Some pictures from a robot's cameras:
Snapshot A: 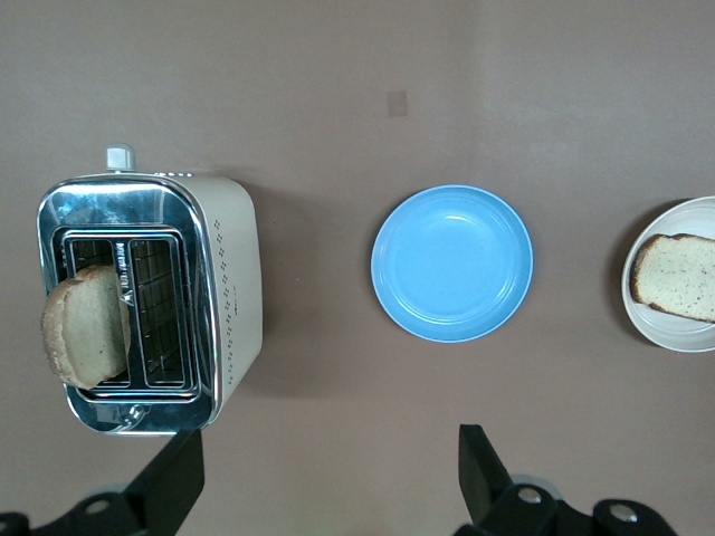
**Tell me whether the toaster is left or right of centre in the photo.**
Left.

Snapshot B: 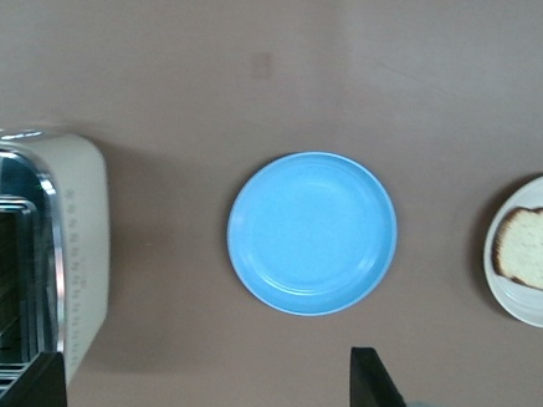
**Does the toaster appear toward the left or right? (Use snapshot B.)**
Left.

